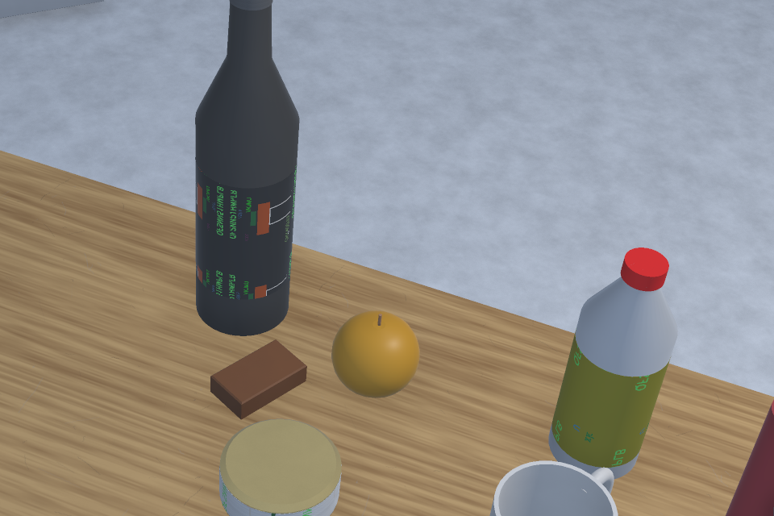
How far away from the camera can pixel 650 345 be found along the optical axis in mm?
882

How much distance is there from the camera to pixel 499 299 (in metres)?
2.061

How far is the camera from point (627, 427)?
0.930 metres

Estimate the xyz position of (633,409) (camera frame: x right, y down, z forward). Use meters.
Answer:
(0.174, 0.107, 0.918)

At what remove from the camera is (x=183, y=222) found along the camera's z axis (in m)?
1.147

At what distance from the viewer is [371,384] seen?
97.4 cm

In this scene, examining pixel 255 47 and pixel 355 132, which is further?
pixel 355 132

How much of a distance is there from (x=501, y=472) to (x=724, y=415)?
7.75 inches

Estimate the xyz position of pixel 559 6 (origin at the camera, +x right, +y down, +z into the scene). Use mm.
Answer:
(370, -539, 2796)

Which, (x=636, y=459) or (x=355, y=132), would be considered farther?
(x=355, y=132)

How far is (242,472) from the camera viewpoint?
89.5 cm

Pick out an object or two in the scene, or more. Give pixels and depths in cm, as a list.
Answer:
- bottle [615, 368]: 89.2 cm
- can [280, 471]: 89.9 cm

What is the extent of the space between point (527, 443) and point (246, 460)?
8.68 inches

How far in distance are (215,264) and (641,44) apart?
6.169ft

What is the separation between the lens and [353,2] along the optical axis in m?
2.730

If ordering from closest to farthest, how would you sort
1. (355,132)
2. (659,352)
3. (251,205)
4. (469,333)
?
(659,352)
(251,205)
(469,333)
(355,132)

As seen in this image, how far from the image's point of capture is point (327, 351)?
1.042 m

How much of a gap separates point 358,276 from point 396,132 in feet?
4.240
